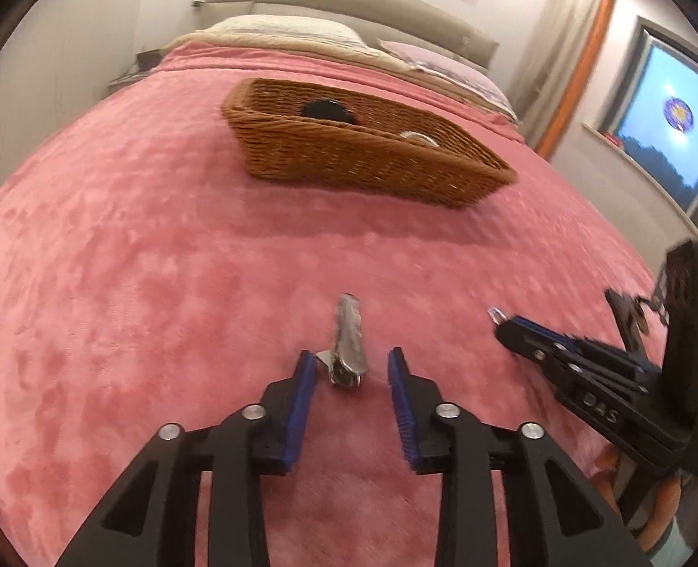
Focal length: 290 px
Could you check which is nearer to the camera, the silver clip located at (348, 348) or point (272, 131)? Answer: the silver clip located at (348, 348)
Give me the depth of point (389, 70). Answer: around 92.7 centimeters
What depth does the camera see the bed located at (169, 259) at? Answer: around 14.0 centimeters
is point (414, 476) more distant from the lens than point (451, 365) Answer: no
